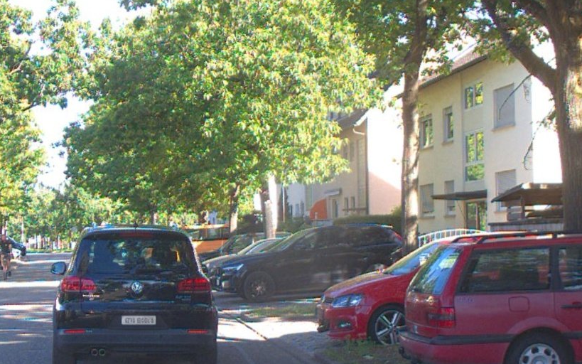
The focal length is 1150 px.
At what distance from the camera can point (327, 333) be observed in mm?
17057

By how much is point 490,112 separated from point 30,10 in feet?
55.5

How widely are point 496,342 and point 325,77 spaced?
32689mm

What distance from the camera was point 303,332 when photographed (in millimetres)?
19240

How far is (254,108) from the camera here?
120ft

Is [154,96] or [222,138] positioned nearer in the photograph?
[222,138]

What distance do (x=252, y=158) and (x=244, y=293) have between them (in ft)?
46.7

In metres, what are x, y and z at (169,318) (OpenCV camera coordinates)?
(-1.24, 1.34, 11.68)

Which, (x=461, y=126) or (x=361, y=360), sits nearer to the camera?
(x=361, y=360)

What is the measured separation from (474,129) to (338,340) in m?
29.4

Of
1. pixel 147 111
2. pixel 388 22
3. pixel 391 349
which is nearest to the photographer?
pixel 391 349

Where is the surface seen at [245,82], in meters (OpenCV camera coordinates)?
(-1.65, -3.38, 41.12)

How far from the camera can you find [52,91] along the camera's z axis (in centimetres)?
4276

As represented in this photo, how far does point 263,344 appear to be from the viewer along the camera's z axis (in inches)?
695

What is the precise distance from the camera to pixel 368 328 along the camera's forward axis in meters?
15.8

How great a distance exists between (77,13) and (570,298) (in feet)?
106

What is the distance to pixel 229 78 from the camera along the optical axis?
41239 millimetres

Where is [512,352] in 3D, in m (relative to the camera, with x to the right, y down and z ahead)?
(2.08, 1.55, 11.13)

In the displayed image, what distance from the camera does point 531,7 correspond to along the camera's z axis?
1488 cm

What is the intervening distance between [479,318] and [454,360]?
0.45 m

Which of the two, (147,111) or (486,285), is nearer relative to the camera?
(486,285)

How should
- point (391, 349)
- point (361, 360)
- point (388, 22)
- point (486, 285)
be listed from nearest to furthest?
point (486, 285) → point (361, 360) → point (391, 349) → point (388, 22)

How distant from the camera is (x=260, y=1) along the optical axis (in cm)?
3737
